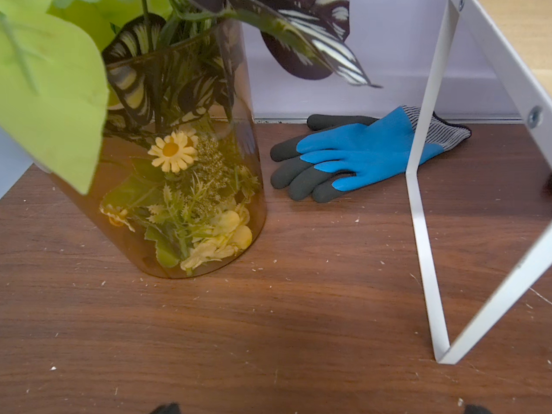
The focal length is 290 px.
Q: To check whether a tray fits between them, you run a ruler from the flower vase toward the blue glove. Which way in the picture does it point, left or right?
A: Right.
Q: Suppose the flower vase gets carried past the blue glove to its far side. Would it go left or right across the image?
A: Right.
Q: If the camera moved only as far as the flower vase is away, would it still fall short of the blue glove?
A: Yes.
